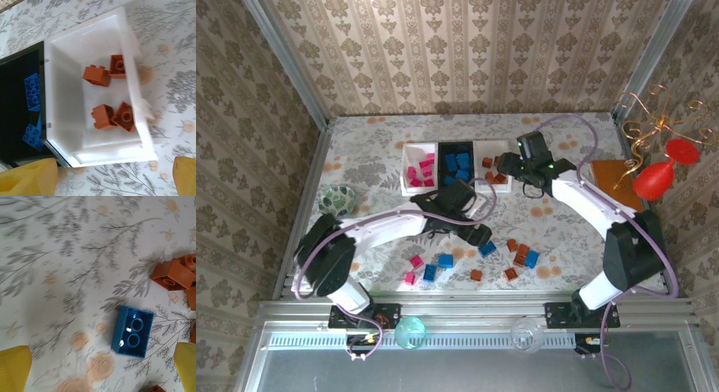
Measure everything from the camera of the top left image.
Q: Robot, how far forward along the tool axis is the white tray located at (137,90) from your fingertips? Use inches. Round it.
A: 4
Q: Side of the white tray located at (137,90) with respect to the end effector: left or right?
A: right
